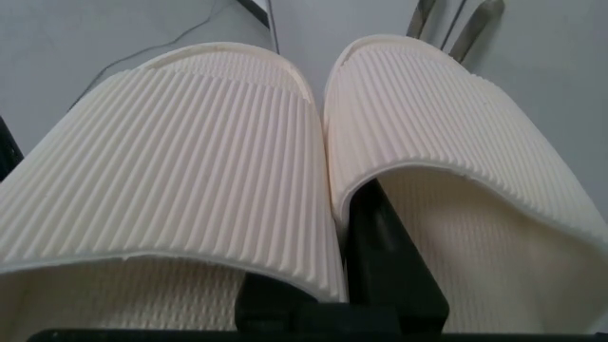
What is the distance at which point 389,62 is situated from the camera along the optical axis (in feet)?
0.430

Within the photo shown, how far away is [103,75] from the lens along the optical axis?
1.230m

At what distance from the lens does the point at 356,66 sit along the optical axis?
5.25 inches

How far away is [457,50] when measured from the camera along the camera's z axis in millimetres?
254

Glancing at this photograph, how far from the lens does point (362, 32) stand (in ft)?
1.126

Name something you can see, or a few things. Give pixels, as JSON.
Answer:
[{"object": "white slippers", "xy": [191, 161]}]

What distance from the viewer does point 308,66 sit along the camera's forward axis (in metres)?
0.503

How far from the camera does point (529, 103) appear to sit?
23.6cm
